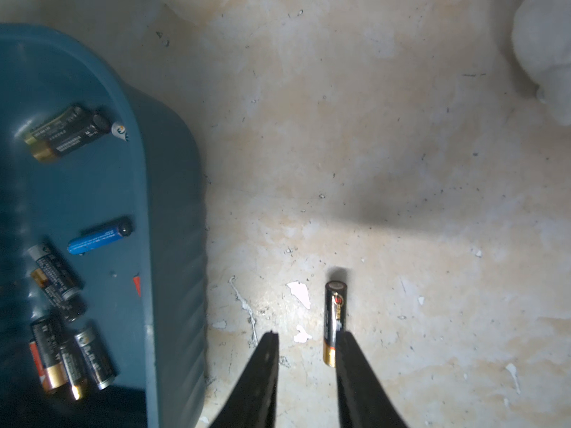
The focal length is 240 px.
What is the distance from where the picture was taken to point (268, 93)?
0.15 meters

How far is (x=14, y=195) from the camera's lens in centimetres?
17.5

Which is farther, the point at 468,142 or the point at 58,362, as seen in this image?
the point at 58,362

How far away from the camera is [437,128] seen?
0.446 feet

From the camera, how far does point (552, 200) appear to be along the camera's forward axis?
131 millimetres

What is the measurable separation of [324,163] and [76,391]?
235 millimetres

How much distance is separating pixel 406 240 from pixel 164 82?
180 millimetres

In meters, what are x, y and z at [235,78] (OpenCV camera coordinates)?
(-0.031, -0.079, 0.150)

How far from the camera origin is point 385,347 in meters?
0.16

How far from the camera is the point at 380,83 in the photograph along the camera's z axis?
5.41 inches

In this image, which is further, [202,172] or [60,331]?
[60,331]

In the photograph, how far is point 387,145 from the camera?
0.14 meters

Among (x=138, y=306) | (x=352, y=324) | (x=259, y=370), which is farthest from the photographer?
(x=138, y=306)

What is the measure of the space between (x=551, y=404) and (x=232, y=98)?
271 mm

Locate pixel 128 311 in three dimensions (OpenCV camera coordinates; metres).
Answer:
(-0.114, 0.066, 0.181)

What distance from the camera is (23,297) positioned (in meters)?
0.18

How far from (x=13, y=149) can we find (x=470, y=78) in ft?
0.96

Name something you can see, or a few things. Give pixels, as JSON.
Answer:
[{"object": "box", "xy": [168, 186]}]
